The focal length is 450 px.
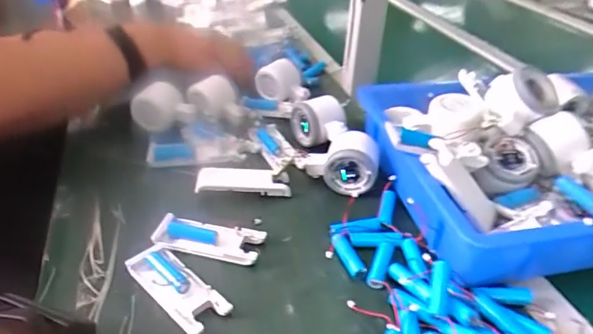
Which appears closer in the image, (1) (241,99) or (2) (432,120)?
(2) (432,120)

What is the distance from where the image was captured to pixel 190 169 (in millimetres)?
535

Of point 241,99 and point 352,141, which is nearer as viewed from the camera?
point 352,141

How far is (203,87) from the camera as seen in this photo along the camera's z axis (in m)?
0.600

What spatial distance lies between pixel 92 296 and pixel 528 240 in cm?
36.7

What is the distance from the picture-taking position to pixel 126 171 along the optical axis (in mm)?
542

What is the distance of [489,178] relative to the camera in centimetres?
47.4

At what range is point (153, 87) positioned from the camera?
604 mm

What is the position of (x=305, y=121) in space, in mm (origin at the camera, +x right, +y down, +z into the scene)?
(11, -58, 571)

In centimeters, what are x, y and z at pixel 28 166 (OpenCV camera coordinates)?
(-31.6, 0.0, 53.1)

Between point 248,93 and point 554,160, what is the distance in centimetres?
41.0

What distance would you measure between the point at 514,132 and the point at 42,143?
54.0cm

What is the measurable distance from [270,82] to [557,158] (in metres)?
0.390

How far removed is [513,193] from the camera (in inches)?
18.49

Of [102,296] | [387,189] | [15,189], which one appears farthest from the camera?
[15,189]

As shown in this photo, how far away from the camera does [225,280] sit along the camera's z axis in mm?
413

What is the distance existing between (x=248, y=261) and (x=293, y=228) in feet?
0.211

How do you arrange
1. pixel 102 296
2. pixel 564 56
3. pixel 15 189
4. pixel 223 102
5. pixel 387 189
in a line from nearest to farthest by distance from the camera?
pixel 102 296, pixel 387 189, pixel 15 189, pixel 223 102, pixel 564 56

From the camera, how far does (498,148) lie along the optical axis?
0.486 metres

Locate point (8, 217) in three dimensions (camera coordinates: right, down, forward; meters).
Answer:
(-0.346, 0.060, 0.542)

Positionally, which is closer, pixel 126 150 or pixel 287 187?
pixel 287 187

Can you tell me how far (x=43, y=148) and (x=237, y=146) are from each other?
0.230 m

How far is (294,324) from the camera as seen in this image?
0.376 metres
